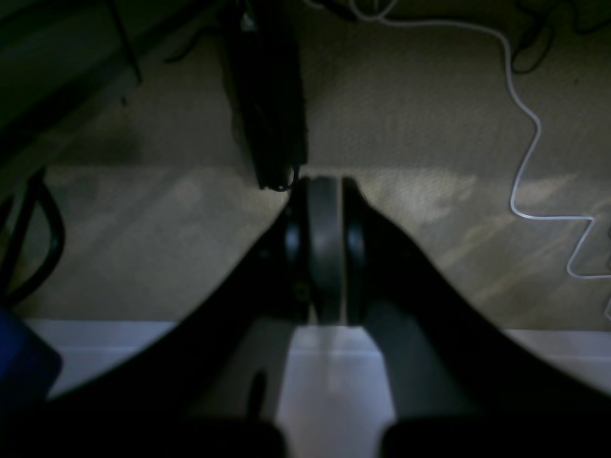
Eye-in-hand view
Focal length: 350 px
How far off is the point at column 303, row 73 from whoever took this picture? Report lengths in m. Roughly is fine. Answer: Roughly 0.60 m from the viewpoint.
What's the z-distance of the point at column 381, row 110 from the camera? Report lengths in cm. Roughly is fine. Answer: That's 63 cm.
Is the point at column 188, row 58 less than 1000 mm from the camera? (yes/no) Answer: yes
